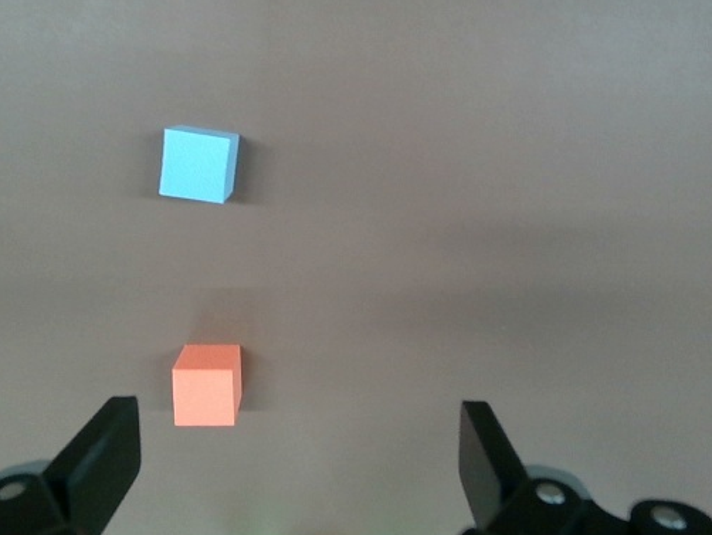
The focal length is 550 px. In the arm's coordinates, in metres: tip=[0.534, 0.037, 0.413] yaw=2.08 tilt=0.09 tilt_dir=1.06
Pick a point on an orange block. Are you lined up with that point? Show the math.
Orange block: pixel (206, 373)
Where the gripper would land: (308, 194)
Gap right in the image ≈ -0.105 m
Gap up in the image ≈ -0.170 m
Image right, in the arm's axes = (cos(yaw), sin(yaw)) = (cos(2.08), sin(2.08)) = (-0.487, 0.873)
Image up, in the arm's axes = (-sin(yaw), cos(yaw)) = (-0.873, -0.487)
Move = gap right * image right + gap up * image up = -0.105 * (-0.487, 0.873) + (-0.170) * (-0.873, -0.487) = (0.200, -0.009) m
Goal = tip + move = (0.534, 0.037) + (0.200, -0.009) = (0.734, 0.028) m
Distance to move = sqrt(0.200^2 + (-0.009)^2) = 0.200 m
Lined up (within 0.02 m)? 0.200 >= 0.02, so no
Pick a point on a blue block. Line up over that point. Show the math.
Blue block: pixel (200, 156)
Where the gripper would land: (308, 194)
Gap right in the image ≈ -0.097 m
Gap up in the image ≈ 0.046 m
Image right, in the arm's axes = (cos(yaw), sin(yaw)) = (cos(2.08), sin(2.08)) = (-0.487, 0.873)
Image up, in the arm's axes = (-sin(yaw), cos(yaw)) = (-0.873, -0.487)
Move = gap right * image right + gap up * image up = -0.097 * (-0.487, 0.873) + 0.046 * (-0.873, -0.487) = (0.007, -0.107) m
Goal = tip + move = (0.534, 0.037) + (0.007, -0.107) = (0.541, -0.070) m
Distance to move = sqrt(0.007^2 + (-0.107)^2) = 0.107 m
Lined up already (within 0.02 m)? 0.107 >= 0.02, so no
